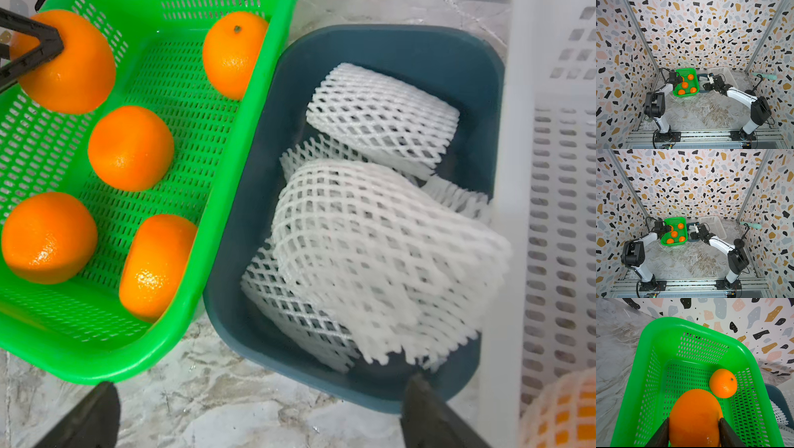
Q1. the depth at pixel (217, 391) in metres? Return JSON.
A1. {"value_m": 0.26}

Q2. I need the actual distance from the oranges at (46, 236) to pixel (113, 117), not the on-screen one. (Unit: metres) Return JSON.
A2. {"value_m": 0.11}

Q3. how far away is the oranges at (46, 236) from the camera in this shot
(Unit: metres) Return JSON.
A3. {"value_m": 0.26}

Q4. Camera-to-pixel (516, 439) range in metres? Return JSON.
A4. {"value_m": 0.14}

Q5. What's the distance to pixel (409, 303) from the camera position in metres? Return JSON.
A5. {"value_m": 0.17}

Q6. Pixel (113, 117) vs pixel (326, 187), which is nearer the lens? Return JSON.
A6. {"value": "pixel (326, 187)"}

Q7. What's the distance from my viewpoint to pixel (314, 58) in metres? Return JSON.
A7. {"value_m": 0.28}

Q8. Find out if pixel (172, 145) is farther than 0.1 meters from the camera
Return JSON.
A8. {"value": true}

